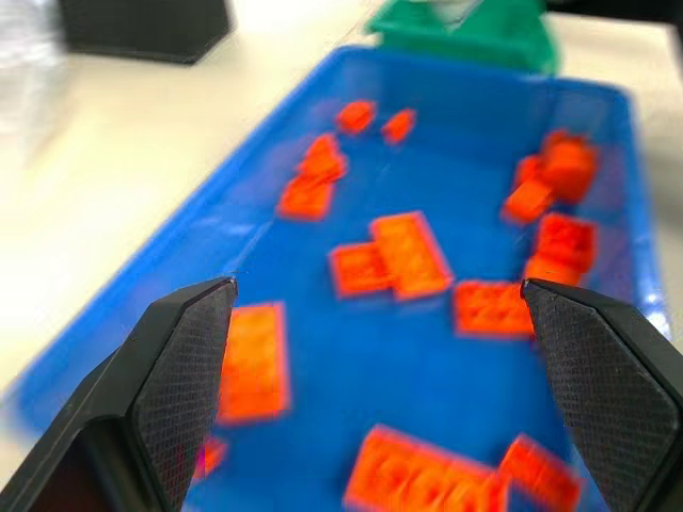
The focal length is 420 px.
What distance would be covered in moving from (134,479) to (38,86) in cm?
40.7

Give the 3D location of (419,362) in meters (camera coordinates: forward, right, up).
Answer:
(0.220, 0.041, -0.054)

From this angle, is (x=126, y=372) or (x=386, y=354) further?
(x=386, y=354)

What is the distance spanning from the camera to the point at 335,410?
202 millimetres

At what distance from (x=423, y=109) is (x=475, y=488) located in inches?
11.70

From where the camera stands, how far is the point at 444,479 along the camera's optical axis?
170mm

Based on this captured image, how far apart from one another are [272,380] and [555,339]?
0.147 meters

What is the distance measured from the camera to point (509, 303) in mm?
234

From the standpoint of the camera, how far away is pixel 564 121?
33.0 cm

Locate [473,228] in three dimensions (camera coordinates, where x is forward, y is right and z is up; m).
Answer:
(0.285, 0.090, 0.021)

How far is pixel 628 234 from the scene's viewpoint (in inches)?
8.28

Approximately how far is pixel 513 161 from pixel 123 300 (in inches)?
11.63

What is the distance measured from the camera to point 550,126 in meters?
0.336

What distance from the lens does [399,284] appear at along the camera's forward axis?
240 mm

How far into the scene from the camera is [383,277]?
0.247 meters

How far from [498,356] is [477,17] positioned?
0.360m

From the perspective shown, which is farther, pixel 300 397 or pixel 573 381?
pixel 300 397

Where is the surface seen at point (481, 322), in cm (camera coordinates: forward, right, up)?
(22.8, 7.6, -3.4)

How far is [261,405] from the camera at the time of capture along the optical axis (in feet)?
0.648

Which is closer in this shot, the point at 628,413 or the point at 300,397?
the point at 628,413

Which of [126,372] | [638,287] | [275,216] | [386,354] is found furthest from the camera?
[275,216]

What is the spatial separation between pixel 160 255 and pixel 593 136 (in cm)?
31.5

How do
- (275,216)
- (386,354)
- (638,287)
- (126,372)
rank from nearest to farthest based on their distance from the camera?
1. (126,372)
2. (638,287)
3. (386,354)
4. (275,216)
